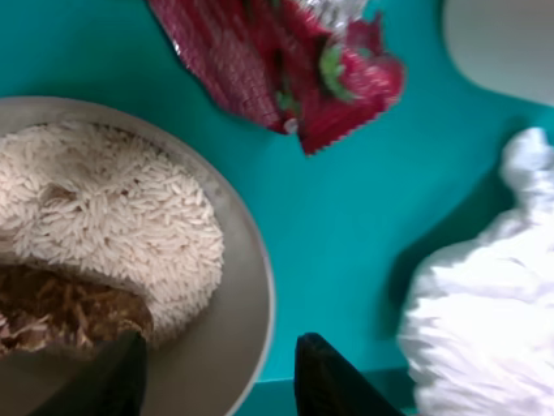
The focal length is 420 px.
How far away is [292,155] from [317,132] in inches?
1.83

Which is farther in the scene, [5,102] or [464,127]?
[464,127]

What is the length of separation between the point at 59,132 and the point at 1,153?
0.020 meters

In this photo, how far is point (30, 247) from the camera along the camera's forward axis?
13.4 centimetres

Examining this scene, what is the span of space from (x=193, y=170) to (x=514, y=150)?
12.6 centimetres

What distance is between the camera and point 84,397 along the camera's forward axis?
60 millimetres

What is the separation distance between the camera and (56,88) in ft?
0.436

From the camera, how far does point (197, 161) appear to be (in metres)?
0.130

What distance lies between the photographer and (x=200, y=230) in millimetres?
145

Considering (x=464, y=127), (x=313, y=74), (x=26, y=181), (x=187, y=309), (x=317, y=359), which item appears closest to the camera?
(x=317, y=359)

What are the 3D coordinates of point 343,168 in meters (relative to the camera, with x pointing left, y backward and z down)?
(-0.025, -0.168, -0.015)

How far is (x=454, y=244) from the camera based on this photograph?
192 mm

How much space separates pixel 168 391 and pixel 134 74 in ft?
0.361

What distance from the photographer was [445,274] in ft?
0.547

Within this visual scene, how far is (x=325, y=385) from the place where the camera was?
2.92 inches

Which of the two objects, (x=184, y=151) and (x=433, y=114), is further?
(x=433, y=114)

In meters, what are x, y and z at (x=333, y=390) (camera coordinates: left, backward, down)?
(-0.009, -0.070, 0.029)

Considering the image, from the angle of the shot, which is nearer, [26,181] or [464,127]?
[26,181]

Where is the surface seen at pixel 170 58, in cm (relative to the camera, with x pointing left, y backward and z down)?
(3.6, -13.9, -5.1)

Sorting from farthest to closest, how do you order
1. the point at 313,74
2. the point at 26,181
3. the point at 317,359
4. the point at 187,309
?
the point at 187,309 > the point at 26,181 > the point at 313,74 > the point at 317,359

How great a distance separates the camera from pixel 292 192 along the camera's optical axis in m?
0.166

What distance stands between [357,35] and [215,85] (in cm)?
4.7
